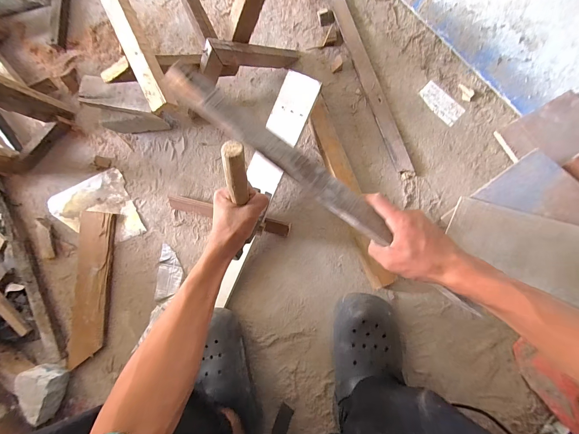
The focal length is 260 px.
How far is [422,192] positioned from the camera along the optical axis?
1.659ft

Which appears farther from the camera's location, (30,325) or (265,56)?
(30,325)

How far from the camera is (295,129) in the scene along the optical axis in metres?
0.477

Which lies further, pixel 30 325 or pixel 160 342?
pixel 30 325

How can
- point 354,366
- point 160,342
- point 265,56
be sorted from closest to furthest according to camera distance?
1. point 160,342
2. point 354,366
3. point 265,56

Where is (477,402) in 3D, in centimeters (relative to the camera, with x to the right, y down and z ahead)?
(34.4, 33.9, 48.0)

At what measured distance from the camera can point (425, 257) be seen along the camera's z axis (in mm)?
296

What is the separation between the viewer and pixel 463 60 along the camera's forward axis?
0.496 m

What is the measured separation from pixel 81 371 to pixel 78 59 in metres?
0.754

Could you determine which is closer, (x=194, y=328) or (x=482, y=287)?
(x=482, y=287)

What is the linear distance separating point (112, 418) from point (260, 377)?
330 millimetres

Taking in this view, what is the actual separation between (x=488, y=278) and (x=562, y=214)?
10.65 inches

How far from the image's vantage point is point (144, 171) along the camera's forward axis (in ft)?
2.003

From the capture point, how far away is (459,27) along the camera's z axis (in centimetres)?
49.6

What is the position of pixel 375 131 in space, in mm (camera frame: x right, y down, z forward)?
(171, -169, 518)

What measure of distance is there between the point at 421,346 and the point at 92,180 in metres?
0.808

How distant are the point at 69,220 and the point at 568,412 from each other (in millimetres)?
1079

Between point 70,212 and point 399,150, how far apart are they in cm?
76.6

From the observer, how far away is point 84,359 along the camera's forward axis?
0.603 metres

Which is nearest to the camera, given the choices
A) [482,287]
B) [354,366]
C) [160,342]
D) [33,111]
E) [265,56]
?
[482,287]

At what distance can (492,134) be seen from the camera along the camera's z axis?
1.587 ft

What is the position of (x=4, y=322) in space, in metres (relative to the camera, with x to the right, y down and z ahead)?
(-0.678, 0.252, 0.624)

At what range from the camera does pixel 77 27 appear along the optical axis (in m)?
0.653
